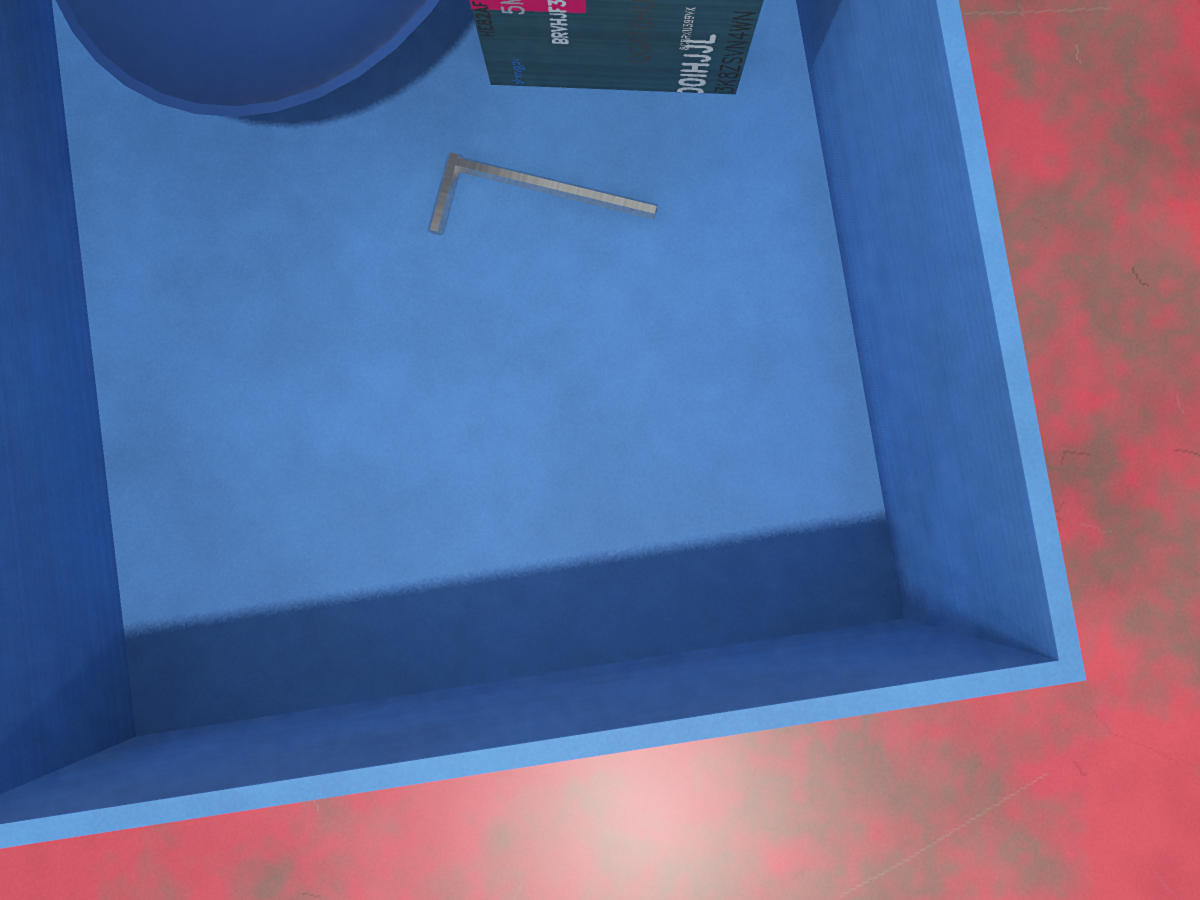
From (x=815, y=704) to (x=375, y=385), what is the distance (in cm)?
18.8

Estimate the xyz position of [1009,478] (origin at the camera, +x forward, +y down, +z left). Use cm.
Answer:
(23.6, 0.6, -9.2)

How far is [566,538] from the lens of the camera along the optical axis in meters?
0.344

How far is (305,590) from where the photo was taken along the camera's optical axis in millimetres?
343

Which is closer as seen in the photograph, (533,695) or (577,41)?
(533,695)

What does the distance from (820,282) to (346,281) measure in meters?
0.157

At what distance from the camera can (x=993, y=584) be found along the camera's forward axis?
25.6 centimetres

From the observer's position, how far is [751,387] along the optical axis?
1.140ft

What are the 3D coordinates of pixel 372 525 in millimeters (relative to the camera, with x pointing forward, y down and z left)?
(344, 25, 74)

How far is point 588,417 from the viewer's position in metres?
0.347

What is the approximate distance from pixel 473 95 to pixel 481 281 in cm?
6.4

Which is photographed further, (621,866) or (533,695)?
(621,866)

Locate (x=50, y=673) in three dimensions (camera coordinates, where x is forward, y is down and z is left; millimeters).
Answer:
(294, 62, 153)

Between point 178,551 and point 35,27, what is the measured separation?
17.7 cm

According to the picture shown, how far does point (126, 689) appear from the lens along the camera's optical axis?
0.338m

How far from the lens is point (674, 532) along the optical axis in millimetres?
344

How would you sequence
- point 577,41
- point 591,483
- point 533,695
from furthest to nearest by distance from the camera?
point 591,483, point 577,41, point 533,695

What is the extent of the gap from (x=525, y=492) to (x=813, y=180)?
14.2 cm

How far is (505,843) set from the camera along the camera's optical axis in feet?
1.112

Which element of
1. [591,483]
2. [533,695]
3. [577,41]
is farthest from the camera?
[591,483]

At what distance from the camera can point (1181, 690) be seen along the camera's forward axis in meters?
0.342

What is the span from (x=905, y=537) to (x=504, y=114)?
0.626ft
